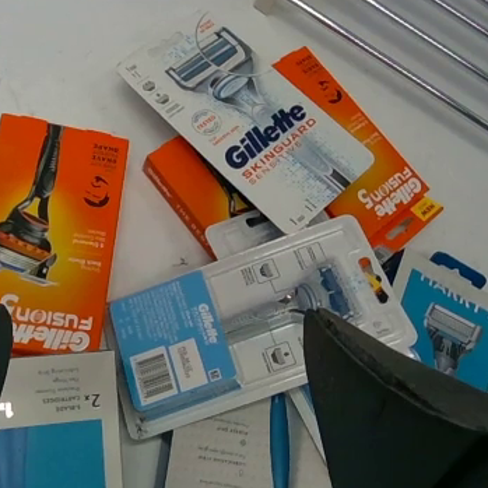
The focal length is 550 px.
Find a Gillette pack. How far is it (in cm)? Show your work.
Position in the image: (206, 339)
Edges: (230, 258), (276, 393)
Size in the image = sqrt((276 - 230)**2 + (393 - 258)**2) = 143 px
True size ~ 10.0 cm
Depth = focal length * true size / size in the image = 550 * 10.0 / 143 = 38.5 cm
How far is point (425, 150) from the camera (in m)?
0.534
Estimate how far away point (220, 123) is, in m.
0.431
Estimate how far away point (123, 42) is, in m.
0.493
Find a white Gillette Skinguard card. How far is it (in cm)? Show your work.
Position in the image: (281, 150)
Edges: (162, 35), (333, 198)
Size in the image = sqrt((333 - 162)**2 + (198 - 35)**2) = 236 px
True size ~ 19.7 cm
Depth = focal length * true size / size in the image = 550 * 19.7 / 236 = 45.9 cm
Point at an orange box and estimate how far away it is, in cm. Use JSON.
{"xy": [42, 241], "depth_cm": 39.1}
